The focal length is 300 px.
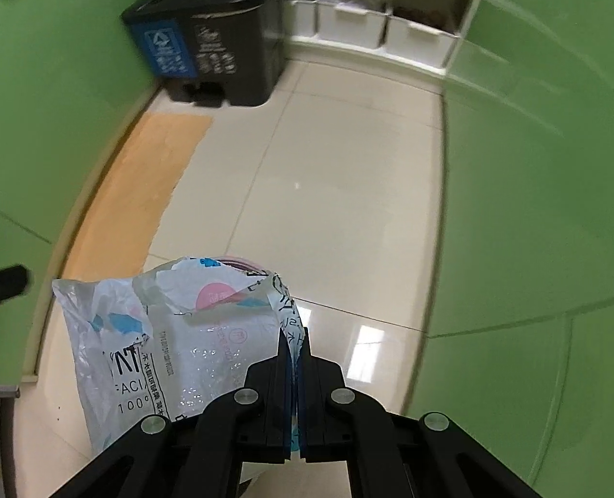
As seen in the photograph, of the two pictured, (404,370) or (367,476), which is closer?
(367,476)

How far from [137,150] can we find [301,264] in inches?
23.74

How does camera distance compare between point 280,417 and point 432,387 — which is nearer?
point 280,417

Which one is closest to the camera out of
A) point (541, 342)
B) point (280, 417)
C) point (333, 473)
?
point (280, 417)

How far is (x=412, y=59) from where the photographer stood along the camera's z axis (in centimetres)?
76.5

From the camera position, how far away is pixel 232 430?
61mm

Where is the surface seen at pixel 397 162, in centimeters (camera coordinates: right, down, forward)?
(23.8, -23.0, 73.4)

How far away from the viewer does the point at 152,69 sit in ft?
2.22

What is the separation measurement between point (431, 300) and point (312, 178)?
0.40 m

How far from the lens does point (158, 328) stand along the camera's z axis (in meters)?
0.12

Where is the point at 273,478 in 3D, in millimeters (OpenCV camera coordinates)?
(-64, 480, 482)

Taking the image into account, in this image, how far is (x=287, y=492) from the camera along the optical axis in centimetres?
47.0

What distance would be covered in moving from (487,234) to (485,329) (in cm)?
15.2

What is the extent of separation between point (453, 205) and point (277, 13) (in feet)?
2.17

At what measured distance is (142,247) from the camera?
650mm

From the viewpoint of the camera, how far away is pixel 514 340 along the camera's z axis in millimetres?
262

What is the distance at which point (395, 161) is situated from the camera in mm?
734

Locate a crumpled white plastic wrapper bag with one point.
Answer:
[174, 347]
